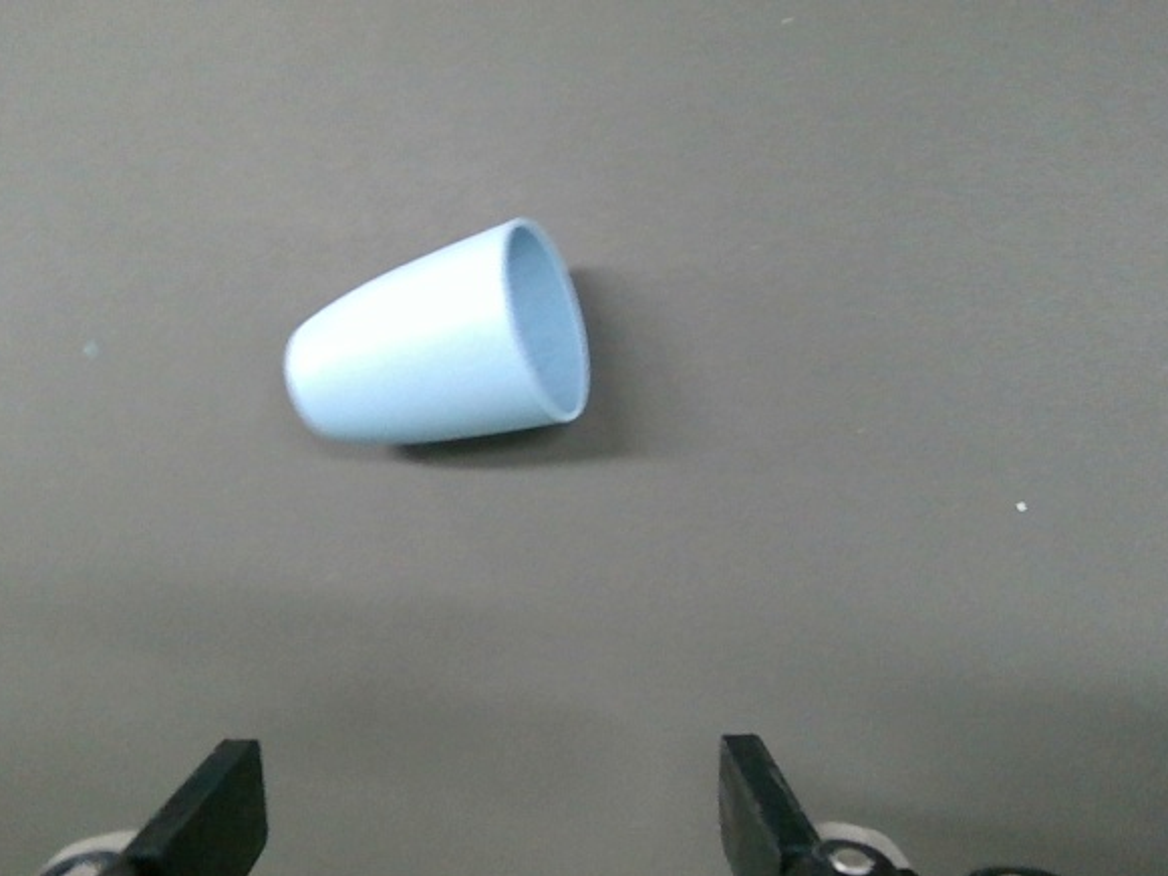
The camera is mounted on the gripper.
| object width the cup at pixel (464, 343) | 6.7 cm |
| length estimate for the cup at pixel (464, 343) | 11.9 cm |
